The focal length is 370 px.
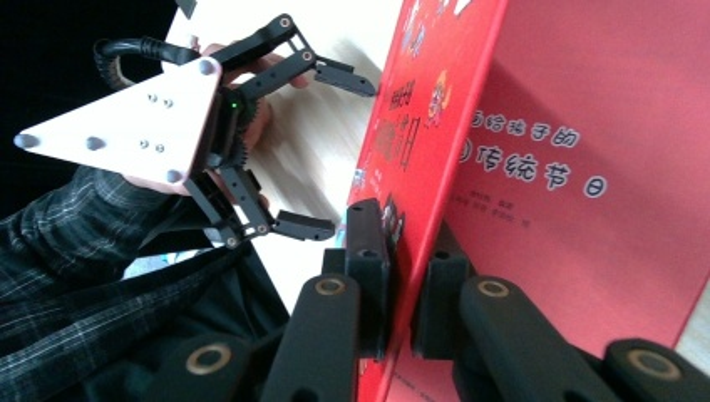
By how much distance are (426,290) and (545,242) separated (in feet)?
0.325

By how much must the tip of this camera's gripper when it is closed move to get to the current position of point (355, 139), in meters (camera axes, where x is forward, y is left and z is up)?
(0.136, 0.008, 0.048)

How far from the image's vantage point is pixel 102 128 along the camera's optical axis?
6.57 inches

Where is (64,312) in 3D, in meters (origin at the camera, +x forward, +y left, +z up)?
(0.350, 0.281, -0.108)

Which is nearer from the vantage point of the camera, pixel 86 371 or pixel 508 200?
pixel 508 200

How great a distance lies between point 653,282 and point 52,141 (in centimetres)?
25.9

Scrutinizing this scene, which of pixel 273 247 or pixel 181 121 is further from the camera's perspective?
pixel 273 247

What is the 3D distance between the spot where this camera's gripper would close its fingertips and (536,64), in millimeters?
101

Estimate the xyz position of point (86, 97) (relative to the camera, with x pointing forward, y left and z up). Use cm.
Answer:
(101.6, 75.4, 28.9)

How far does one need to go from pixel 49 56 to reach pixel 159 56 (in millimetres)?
1006

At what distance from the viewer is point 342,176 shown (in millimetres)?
256

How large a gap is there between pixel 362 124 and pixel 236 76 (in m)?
0.085

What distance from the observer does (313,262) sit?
0.271 metres

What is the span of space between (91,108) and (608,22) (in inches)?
8.80

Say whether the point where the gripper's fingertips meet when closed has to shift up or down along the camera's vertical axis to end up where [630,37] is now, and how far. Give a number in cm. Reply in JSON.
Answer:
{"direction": "up", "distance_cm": 7.0}

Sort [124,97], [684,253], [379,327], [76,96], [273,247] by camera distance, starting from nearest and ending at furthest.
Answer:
[379,327]
[684,253]
[124,97]
[273,247]
[76,96]

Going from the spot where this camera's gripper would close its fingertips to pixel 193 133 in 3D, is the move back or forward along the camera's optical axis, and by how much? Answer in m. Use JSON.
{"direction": "forward", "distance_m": 0.063}

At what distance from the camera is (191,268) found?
42.9cm

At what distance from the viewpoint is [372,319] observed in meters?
0.077

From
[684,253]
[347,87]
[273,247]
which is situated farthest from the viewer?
[273,247]

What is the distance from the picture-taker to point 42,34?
874 millimetres

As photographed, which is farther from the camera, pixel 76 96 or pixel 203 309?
pixel 76 96

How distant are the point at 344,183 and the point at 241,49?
4.15 inches

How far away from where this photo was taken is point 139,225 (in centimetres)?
36.4

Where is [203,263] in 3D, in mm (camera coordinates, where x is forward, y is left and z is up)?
(436, 181, -76)

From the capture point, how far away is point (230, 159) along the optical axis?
0.740 feet

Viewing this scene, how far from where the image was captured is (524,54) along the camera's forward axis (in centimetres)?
15.3
